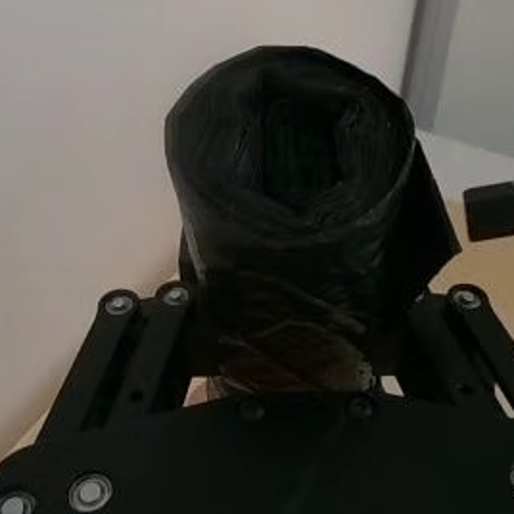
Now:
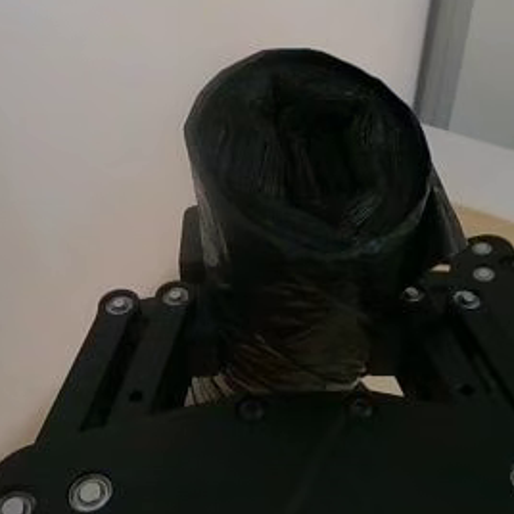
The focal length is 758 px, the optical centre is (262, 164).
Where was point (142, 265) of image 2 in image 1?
[138, 249]
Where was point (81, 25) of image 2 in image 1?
[90, 8]
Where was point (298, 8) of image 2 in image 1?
[290, 6]
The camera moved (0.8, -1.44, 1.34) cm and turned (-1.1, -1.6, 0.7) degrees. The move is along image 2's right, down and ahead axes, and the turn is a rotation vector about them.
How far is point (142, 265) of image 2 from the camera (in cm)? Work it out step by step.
Same point in image 1: (138, 249)
Lens distortion: small
Corrected for the turn = (138, 249) rotated by (1.1, 1.6, -0.7) degrees = (161, 235)
Shift in y = 235 - 265 = -30 px
Pixels from centre = 235 - 164 = 71 px
Depth = (focal length · move down - pixels from centre · move ahead) / shift = (758 · (-1.44) - 71 · 1.34) / (-30) = (-1091.52 - 95.14) / (-30) = -1186.66 / (-30) = 39.6 cm
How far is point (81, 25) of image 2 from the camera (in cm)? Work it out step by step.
Same point in image 1: (90, 8)
Lens distortion: small
Corrected for the turn = (90, 8) rotated by (1.1, 1.6, -0.7) degrees = (109, -4)
Shift in y = -4 - 25 = -29 px
Pixels from centre = -4 - 164 = -168 px
Depth = (focal length · move down - pixels from centre · move ahead) / shift = (758 · (-1.44) - (-168) · 1.34) / (-29) = (-1091.52 - (-225.12)) / (-29) = -866.4 / (-29) = 29.9 cm
